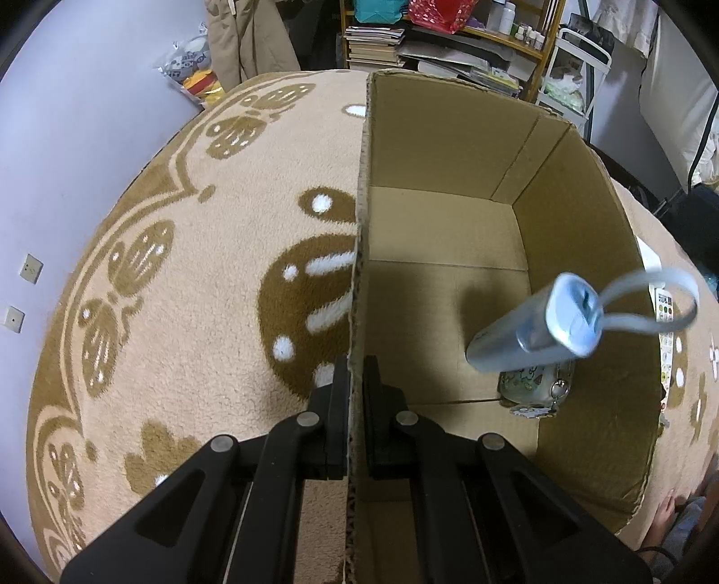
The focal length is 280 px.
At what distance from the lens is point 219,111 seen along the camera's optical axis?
1.062ft

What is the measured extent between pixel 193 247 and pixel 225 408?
141 millimetres

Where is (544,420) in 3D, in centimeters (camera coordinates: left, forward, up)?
(-13.8, 15.2, -9.2)

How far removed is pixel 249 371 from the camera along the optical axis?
175mm

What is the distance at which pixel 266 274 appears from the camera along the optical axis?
0.20 meters

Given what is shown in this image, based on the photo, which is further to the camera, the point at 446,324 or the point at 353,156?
the point at 353,156

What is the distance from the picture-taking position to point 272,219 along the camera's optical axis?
0.718 feet

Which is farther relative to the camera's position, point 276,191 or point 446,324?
point 276,191

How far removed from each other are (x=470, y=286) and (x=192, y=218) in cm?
25.6

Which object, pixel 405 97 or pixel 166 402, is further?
pixel 166 402

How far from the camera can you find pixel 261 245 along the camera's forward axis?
0.21 meters

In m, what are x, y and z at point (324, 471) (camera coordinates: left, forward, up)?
(0.008, 0.064, -0.049)

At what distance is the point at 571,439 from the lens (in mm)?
119

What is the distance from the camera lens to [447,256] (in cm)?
19.8

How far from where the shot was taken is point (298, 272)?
199 mm

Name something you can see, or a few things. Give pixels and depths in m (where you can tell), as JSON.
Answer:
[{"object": "small printed tin", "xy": [533, 389], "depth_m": 0.130}, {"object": "grey loop strap", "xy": [647, 301]}, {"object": "cardboard box", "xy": [432, 148], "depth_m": 0.173}]

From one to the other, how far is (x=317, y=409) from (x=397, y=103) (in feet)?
0.55

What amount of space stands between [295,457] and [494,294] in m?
0.18
